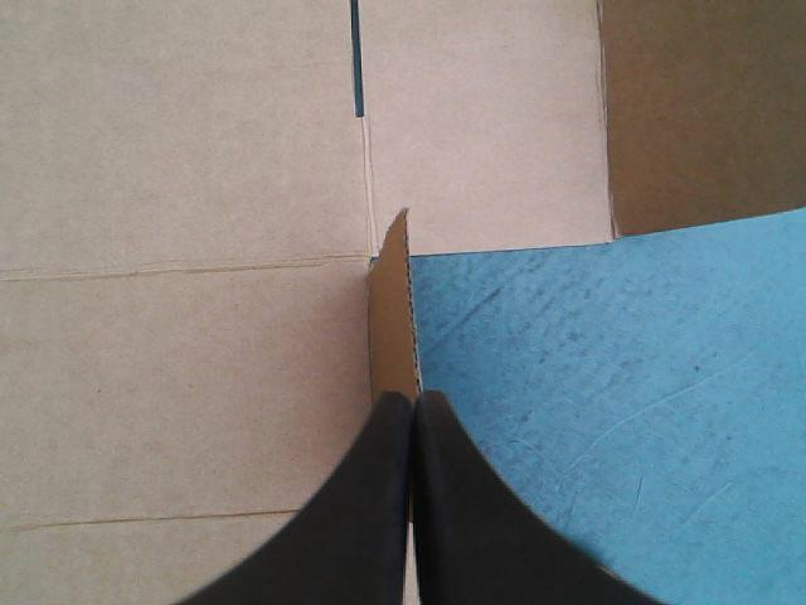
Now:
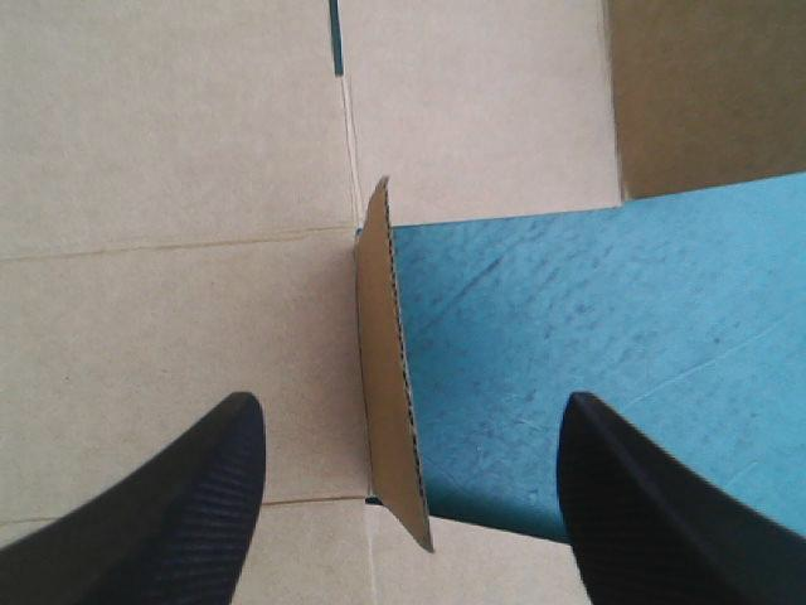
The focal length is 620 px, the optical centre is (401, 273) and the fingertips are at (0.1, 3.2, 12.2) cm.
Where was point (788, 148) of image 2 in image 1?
[760, 191]
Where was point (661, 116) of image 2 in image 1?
[650, 160]
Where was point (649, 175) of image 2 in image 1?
[637, 214]
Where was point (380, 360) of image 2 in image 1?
[392, 373]
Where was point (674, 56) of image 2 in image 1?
[663, 105]
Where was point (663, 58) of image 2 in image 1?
[653, 108]
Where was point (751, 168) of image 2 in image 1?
[727, 209]
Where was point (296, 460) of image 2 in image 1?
[309, 471]
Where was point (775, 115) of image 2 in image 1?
[750, 161]
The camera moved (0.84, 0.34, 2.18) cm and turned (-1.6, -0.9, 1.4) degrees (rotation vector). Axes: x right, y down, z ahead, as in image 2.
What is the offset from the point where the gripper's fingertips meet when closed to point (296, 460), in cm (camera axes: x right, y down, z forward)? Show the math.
In image 1: (309, 471)
Lens distortion: small
Without the rotation = (309, 471) rotated by (1.6, 0.9, -1.4) degrees = (324, 454)
Shift in x = 324 − 296 = 28 px
Pixels from centre = 324 − 401 = -77 px
Depth = (focal length × move right − pixels from centre × move ahead) / shift = (620 × 0.84 − (-77) × 2.18) / 28 = (520.8 − (-167.86)) / 28 = 688.66 / 28 = 24.6 cm
Right of the camera = (x − centre x) × depth / focal length = (296 − 401) × 24.6 / 620 = -4.2 cm
Down from the camera = (y − centre y) × depth / focal length = (460 − 273) × 24.6 / 620 = 7.4 cm
Offset = (right, down, depth) − fingertips = (-4.2, 7.4, 24.6) − (0.1, 3.2, 12.2) = (-4.3, 4.2, 12.4) cm
Between the fingers? no
